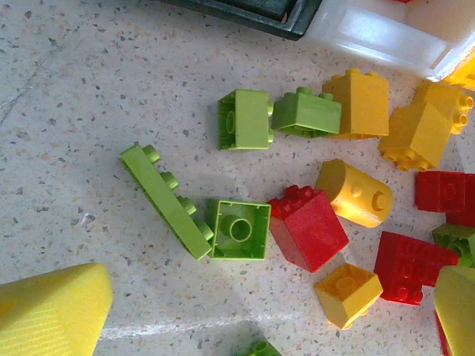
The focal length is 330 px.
[request] In the image, does the gripper appear to the left of the long green brick at (x=176, y=210)? Answer yes or no.
[reply] No.
[request] Answer right or left: where is the square green brick at (x=305, y=115) relative to the long green brick at (x=176, y=210) in the photo?
[reply] Right.
[request] Will a move to the left bring the gripper farther from the yellow brick at (x=350, y=290)? Answer yes or no.
[reply] Yes.
[request] Considering only down and up in the image, which one brings the gripper closer to the yellow brick at (x=350, y=290)?
[reply] Down.
[request] With a forward move of 16 cm, do the fingertips end up beyond where they'd be level with the square green brick at (x=305, y=115)? Answer yes or no.
[reply] Yes.
